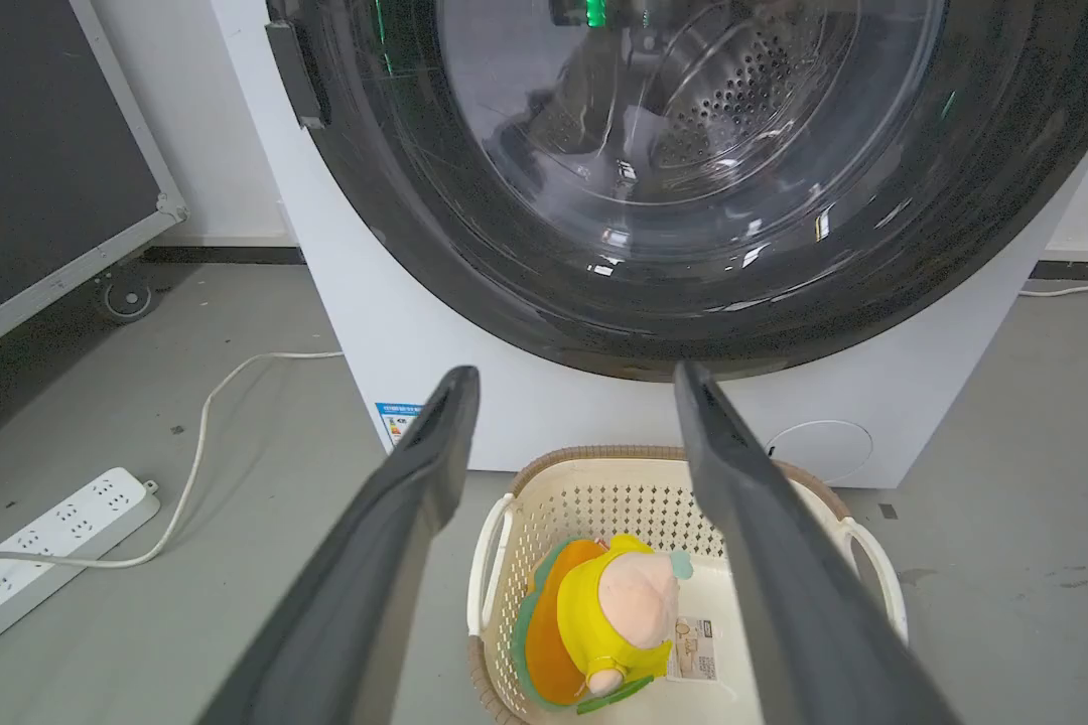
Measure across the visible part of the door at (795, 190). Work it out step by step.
True size: about 46.8 cm
Opposite edges: (343, 190), (1057, 190)
Size in the image = 1057 - 343 = 714 px
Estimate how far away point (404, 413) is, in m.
0.54
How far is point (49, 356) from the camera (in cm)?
88.2
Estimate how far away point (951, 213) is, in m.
0.31
